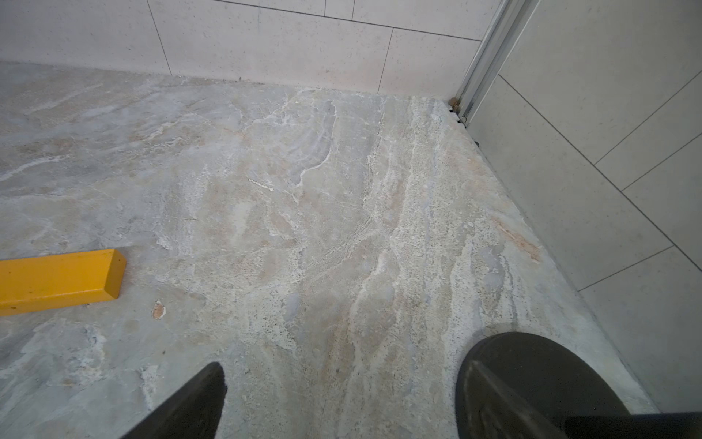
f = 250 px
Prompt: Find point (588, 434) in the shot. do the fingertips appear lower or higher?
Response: higher

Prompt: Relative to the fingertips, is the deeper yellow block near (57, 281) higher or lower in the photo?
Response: higher

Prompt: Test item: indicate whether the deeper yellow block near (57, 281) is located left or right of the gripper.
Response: left

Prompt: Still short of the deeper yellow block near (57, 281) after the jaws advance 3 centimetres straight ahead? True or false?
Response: true

